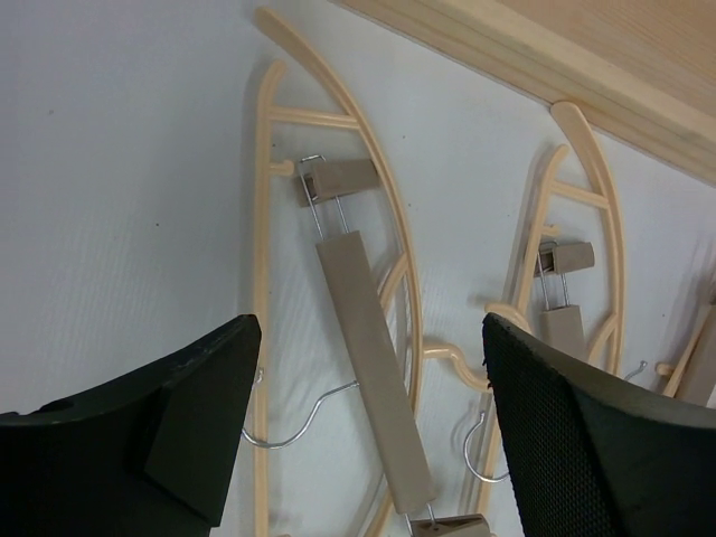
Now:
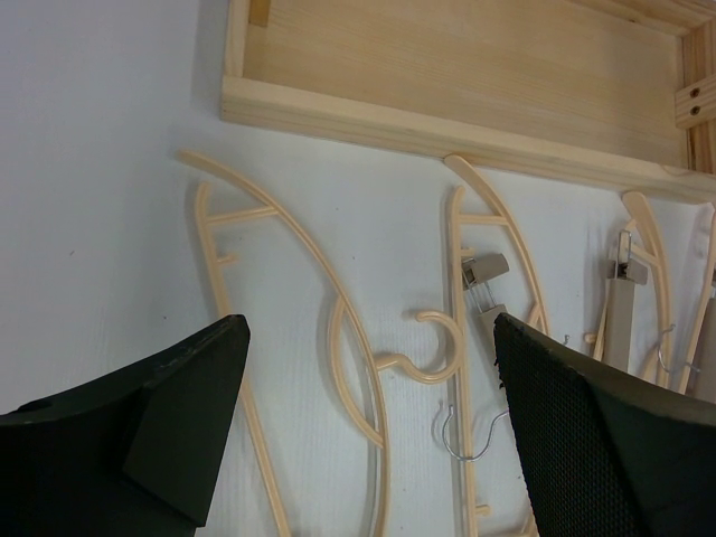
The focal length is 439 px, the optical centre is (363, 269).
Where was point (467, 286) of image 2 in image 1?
[538, 273]
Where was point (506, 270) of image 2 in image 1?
[590, 264]
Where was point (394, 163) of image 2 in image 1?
[489, 95]
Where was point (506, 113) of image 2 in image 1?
[643, 66]
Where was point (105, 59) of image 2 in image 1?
out of view
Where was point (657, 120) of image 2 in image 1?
out of view
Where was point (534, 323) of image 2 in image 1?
[605, 337]
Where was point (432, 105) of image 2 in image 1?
[555, 31]
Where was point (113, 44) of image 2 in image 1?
out of view
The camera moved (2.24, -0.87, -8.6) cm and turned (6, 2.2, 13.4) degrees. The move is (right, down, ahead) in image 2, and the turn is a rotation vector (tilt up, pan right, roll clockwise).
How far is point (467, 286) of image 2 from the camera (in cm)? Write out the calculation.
In image 1: (538, 273)
Lens distortion: small
Without the rotation = (538, 273) rotated by (-6, -2.2, -13.4) degrees = (521, 280)
Disparity in x = 521 - 467 = 54 px
Pixels from centre = 521 - 363 = 158 px
Depth = (focal length × move right - pixels from centre × move ahead) / disparity = (439 × 2.24 - 158 × (-8.6)) / 54 = (983.36 - (-1358.8)) / 54 = 2342.16 / 54 = 43.4 cm
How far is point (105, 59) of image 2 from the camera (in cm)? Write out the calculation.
In image 1: out of view, so can't triangulate
Estimated depth ≈ 35.4 cm
